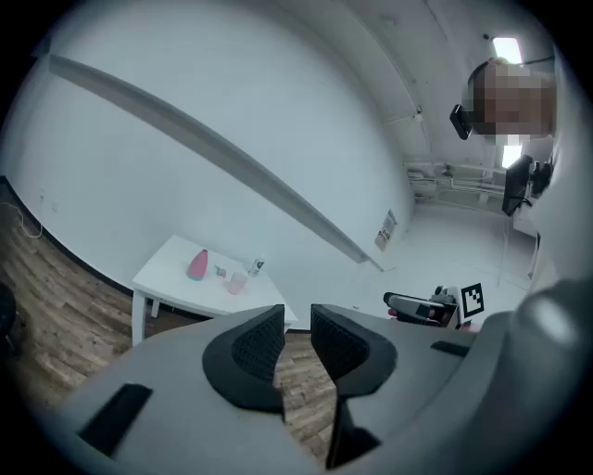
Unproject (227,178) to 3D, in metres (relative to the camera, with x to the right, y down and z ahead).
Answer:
(-0.512, -0.431, 0.916)

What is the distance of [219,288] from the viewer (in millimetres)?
623

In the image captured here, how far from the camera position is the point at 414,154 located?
1.538 m

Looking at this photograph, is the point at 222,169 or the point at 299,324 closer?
the point at 222,169

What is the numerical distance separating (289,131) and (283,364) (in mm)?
2136

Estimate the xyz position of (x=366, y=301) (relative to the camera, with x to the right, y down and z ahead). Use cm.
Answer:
(123.1, 115.6, 222.8)

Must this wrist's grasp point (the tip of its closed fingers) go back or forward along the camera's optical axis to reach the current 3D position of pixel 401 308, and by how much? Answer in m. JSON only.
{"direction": "forward", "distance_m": 0.082}

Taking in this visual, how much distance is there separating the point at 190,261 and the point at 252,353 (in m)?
0.832

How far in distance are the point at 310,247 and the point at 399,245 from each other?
1.935 metres

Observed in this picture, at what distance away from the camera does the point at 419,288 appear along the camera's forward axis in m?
1.730

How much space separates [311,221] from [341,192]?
402mm

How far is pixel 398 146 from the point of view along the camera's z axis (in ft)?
5.231

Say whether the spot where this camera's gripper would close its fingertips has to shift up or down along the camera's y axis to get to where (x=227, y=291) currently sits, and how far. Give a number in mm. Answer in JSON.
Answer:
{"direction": "down", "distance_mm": 224}

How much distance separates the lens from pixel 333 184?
1.201 metres

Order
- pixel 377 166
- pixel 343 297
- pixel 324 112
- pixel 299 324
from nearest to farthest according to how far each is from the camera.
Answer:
pixel 324 112 → pixel 377 166 → pixel 299 324 → pixel 343 297

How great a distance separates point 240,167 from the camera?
36.91 inches

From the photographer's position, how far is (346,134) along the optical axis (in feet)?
3.716

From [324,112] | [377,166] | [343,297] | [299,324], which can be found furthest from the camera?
[343,297]

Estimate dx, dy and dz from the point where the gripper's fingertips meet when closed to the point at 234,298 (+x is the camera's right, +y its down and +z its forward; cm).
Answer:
(-32.3, 25.2, 52.6)

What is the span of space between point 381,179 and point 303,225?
1.200 metres

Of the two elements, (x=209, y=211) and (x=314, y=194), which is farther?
(x=314, y=194)

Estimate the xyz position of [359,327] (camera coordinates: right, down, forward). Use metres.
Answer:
(0.033, 0.049, 0.064)

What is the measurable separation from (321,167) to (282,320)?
1218mm

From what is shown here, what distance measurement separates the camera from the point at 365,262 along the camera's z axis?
1.975 meters

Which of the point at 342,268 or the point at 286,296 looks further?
the point at 342,268

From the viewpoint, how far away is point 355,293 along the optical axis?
6.749ft

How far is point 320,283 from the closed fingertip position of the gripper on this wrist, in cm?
166.4
